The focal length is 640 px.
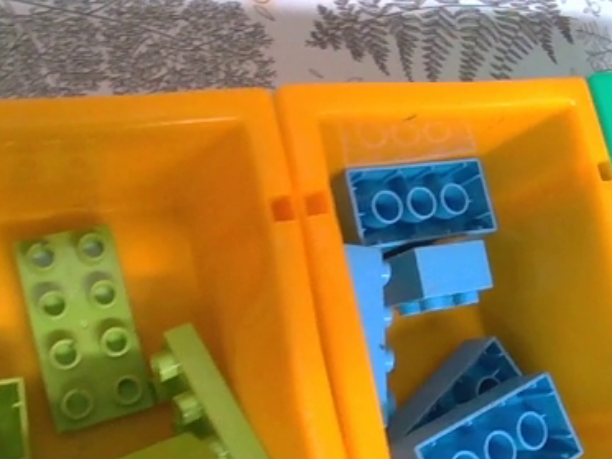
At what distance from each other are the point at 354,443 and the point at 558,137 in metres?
0.14

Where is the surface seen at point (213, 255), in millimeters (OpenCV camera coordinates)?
(-31, 9, 212)

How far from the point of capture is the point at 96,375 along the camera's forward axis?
20.3cm

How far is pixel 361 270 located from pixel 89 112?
10.7 centimetres

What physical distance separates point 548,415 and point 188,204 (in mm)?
148

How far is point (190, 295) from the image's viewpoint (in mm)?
232

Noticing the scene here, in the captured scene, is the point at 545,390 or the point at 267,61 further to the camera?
the point at 267,61

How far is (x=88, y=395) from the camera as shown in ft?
0.65

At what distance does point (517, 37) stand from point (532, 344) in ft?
0.54

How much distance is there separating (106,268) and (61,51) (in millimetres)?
86

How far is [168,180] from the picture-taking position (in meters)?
0.20

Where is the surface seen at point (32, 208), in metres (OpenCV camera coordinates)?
(-0.087, -0.007, 0.203)

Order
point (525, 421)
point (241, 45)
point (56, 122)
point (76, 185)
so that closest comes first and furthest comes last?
1. point (56, 122)
2. point (76, 185)
3. point (525, 421)
4. point (241, 45)

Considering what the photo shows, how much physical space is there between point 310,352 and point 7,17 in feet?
0.56

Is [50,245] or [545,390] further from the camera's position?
[545,390]

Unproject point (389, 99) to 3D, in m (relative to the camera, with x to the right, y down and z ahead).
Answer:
(0.025, -0.038, 0.193)

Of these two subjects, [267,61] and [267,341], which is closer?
[267,341]

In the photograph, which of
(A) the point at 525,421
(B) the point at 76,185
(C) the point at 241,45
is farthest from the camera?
(C) the point at 241,45

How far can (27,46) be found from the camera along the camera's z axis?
234mm

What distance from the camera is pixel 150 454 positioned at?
0.566 feet

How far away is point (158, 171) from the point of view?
0.640 ft

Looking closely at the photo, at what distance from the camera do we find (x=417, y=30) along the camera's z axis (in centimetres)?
30.7

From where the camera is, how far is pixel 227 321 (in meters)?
0.20
